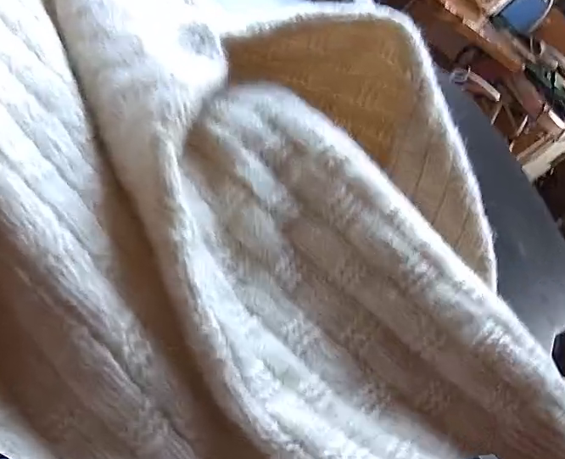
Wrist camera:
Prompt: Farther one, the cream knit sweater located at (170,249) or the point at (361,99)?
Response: The point at (361,99).

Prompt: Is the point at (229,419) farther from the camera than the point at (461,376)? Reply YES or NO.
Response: NO.

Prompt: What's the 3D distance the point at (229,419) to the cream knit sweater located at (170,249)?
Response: 0.053 metres.

